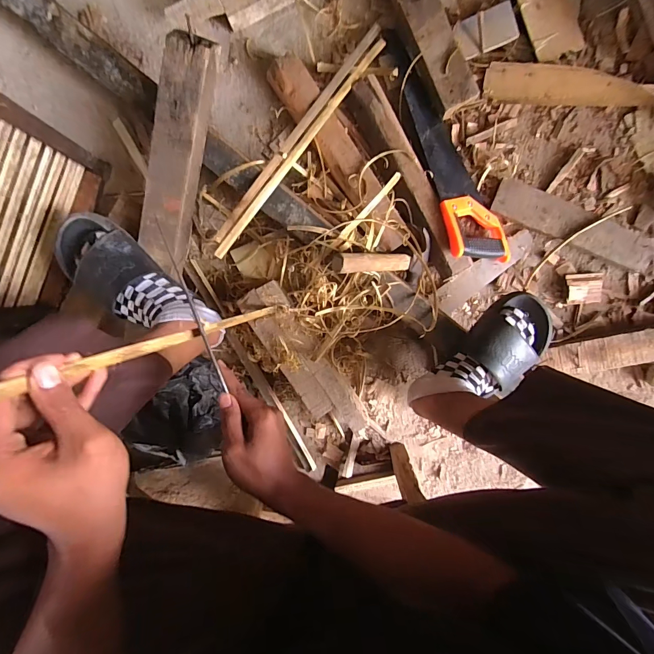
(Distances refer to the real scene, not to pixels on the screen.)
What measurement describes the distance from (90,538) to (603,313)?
0.841 meters

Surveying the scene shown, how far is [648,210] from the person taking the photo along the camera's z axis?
644mm

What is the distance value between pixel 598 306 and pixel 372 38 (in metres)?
0.646

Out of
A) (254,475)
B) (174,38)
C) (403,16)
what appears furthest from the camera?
(403,16)

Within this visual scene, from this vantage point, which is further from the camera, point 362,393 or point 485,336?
point 362,393

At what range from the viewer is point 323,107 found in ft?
2.010

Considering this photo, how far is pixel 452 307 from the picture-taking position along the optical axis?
690mm

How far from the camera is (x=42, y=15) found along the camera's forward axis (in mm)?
599

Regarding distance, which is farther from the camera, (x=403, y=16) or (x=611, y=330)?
(x=611, y=330)

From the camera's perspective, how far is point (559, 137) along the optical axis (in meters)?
0.645

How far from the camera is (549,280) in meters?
0.673

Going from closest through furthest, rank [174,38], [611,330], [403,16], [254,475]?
[254,475] → [174,38] → [403,16] → [611,330]

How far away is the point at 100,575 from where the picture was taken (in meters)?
0.270

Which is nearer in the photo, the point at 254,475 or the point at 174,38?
the point at 254,475

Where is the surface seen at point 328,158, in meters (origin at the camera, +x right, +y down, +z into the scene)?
(0.005, -0.294, 0.630)

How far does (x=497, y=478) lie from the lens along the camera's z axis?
0.735 m

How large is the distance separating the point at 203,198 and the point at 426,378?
0.513m

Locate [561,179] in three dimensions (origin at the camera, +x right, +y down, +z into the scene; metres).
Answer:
(0.444, -0.277, 0.653)

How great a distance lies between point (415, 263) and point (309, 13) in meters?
0.475

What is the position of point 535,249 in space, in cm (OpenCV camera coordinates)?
(40.4, -14.8, 67.1)

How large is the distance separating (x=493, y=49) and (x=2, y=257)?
2.801 ft

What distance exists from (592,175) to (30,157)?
3.034 feet

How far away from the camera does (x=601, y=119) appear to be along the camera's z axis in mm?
640
